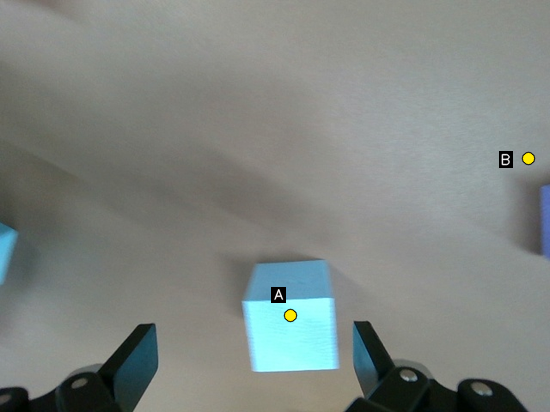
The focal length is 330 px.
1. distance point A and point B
20.9 cm
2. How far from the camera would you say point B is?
24.3 cm
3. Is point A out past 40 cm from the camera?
No
